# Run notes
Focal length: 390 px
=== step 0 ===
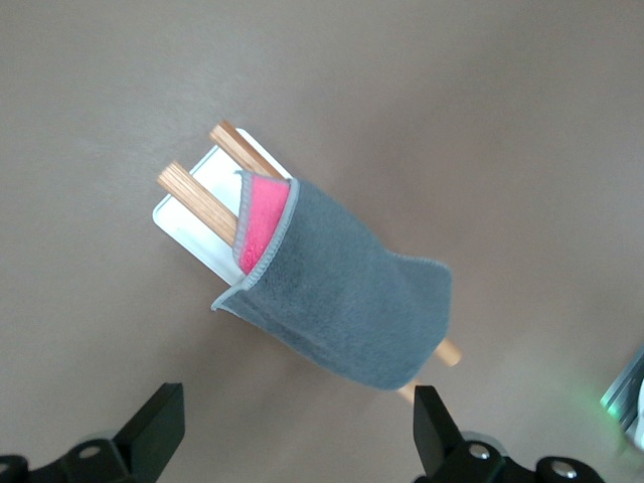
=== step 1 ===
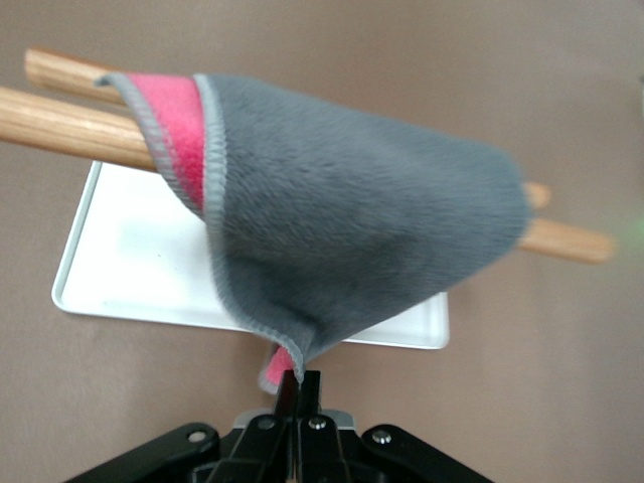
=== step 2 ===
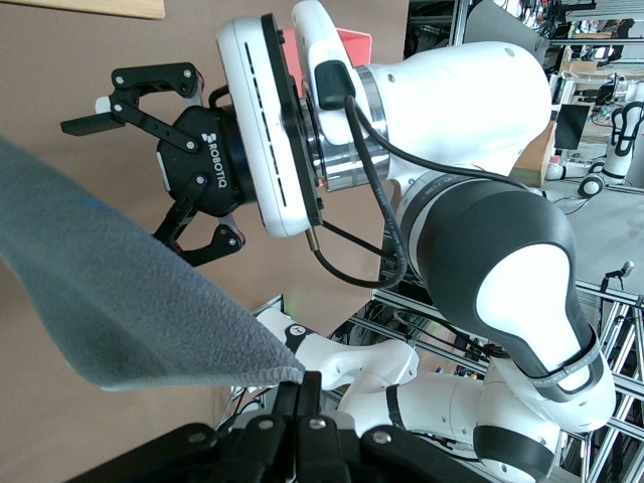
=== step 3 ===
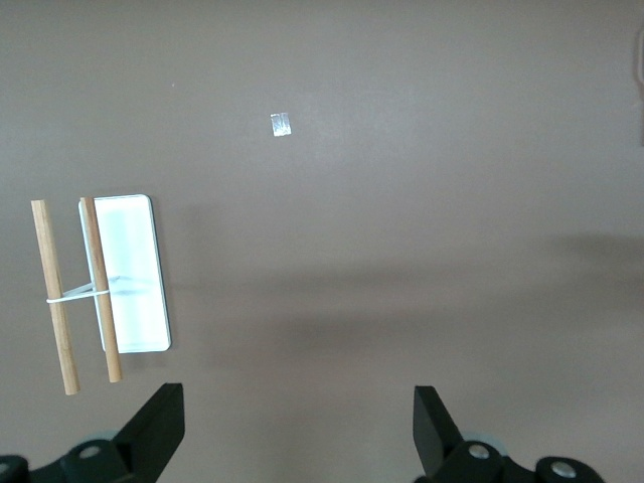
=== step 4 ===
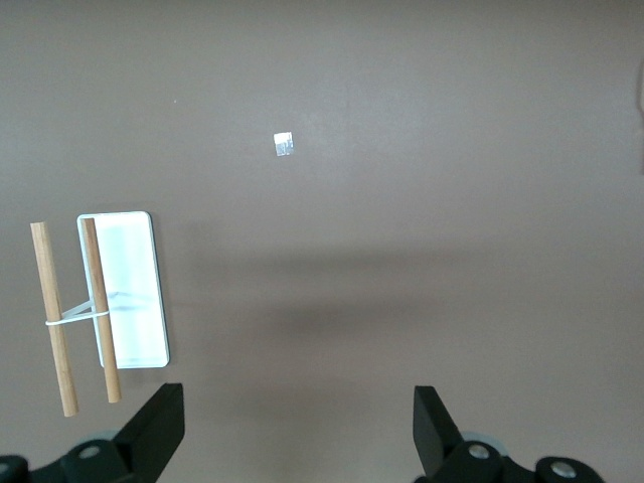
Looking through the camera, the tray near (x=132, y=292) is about 0.585 metres away.
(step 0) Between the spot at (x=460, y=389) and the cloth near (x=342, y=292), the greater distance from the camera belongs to the spot at (x=460, y=389).
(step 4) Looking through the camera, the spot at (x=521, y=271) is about 0.563 metres away.
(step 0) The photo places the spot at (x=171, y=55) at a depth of 0.315 metres.
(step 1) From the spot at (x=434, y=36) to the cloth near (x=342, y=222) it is 0.344 metres.
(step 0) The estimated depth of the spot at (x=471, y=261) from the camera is 0.418 metres.
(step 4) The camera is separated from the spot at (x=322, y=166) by 0.548 metres.
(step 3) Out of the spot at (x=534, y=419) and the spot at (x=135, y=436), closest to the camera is the spot at (x=135, y=436).
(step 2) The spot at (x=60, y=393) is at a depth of 0.609 metres.
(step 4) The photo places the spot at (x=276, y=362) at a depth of 0.599 metres.
